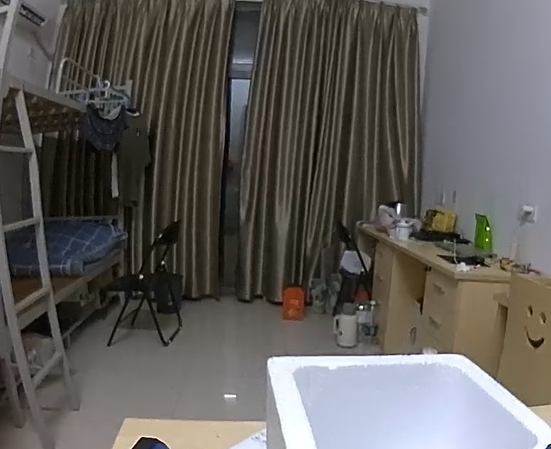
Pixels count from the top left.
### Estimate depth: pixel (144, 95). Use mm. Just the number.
3497

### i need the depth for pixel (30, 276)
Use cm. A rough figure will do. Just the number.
251

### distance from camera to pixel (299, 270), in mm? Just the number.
3664

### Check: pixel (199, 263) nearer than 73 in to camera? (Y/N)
N.

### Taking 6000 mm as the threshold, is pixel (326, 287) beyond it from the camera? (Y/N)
N.

